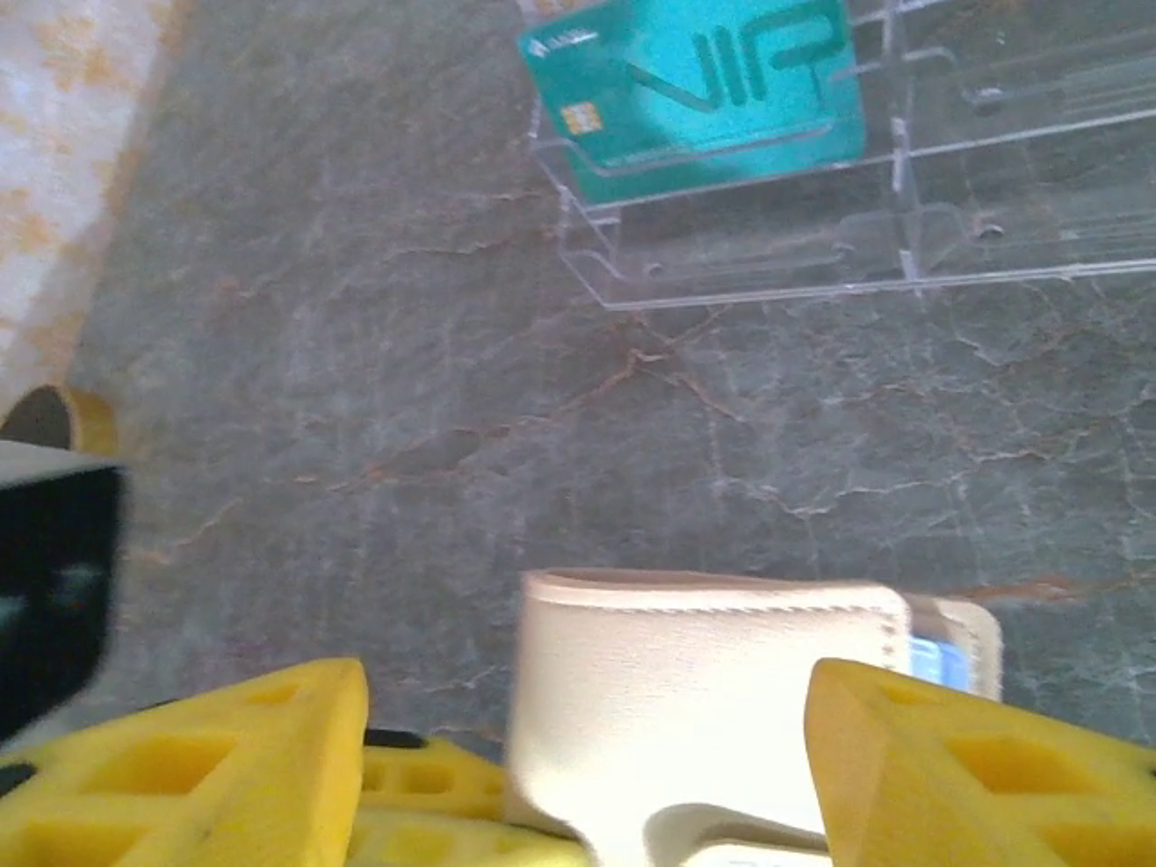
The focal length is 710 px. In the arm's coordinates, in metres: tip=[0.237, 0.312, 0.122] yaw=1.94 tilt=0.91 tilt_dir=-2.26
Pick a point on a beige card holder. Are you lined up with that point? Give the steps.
Beige card holder: pixel (656, 748)
Going straight down, the gripper lands at: (669, 685)
Offset right in the picture ≈ -0.004 m
Offset up in the picture ≈ -0.010 m
Picture right, in the arm's axes = (cos(yaw), sin(yaw)) = (cos(1.94), sin(1.94)) = (-0.361, 0.933)
Picture up, in the arm's axes = (-sin(yaw), cos(yaw)) = (-0.933, -0.361)
Move = offset right * picture right + offset up * picture up = -0.004 * (-0.361, 0.933) + (-0.010) * (-0.933, -0.361) = (0.011, 0.000) m
New position = tip + move = (0.237, 0.312) + (0.011, 0.000) = (0.248, 0.312) m
Distance to move = sqrt(0.011^2 + 0.000^2) = 0.011 m
Lined up (within 0.02 m)? 0.011 < 0.02, so yes
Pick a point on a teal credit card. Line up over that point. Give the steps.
Teal credit card: pixel (669, 82)
Going straight down, the gripper lands at: (669, 685)
Offset right in the picture ≈ -0.009 m
Offset up in the picture ≈ 0.151 m
Picture right, in the arm's axes = (cos(yaw), sin(yaw)) = (cos(1.94), sin(1.94)) = (-0.361, 0.933)
Picture up, in the arm's axes = (-sin(yaw), cos(yaw)) = (-0.933, -0.361)
Move = offset right * picture right + offset up * picture up = -0.009 * (-0.361, 0.933) + 0.151 * (-0.933, -0.361) = (-0.138, -0.063) m
New position = tip + move = (0.237, 0.312) + (-0.138, -0.063) = (0.099, 0.249) m
Distance to move = sqrt((-0.138)^2 + (-0.063)^2) = 0.152 m
Lined up already (within 0.02 m)? 0.152 >= 0.02, so no
